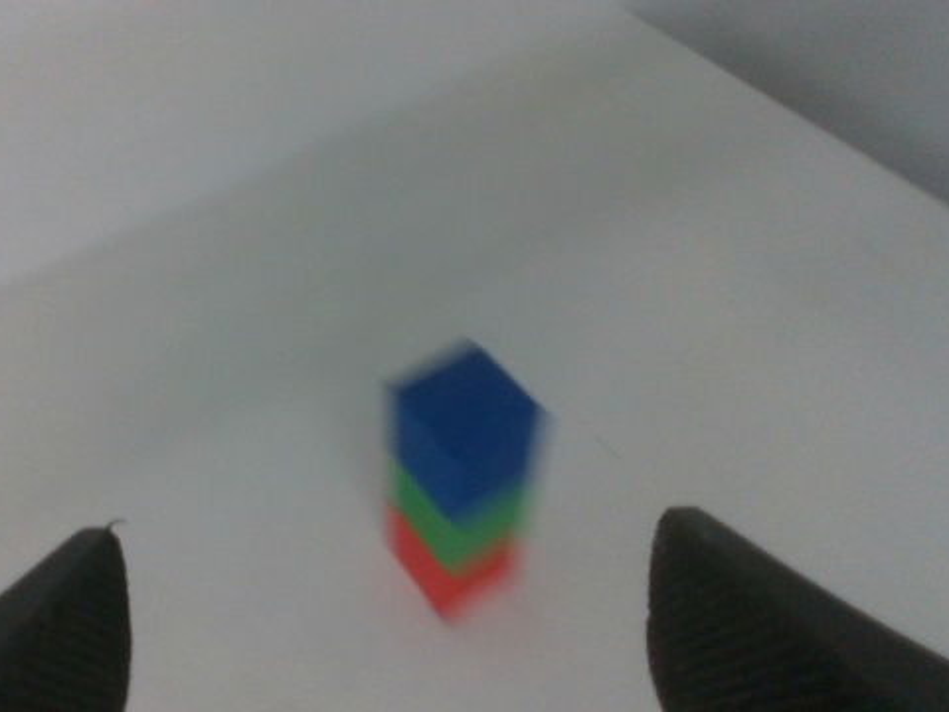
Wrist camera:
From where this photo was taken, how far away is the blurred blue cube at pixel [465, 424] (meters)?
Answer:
0.393 meters
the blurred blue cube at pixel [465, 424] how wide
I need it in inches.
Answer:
2.8 inches
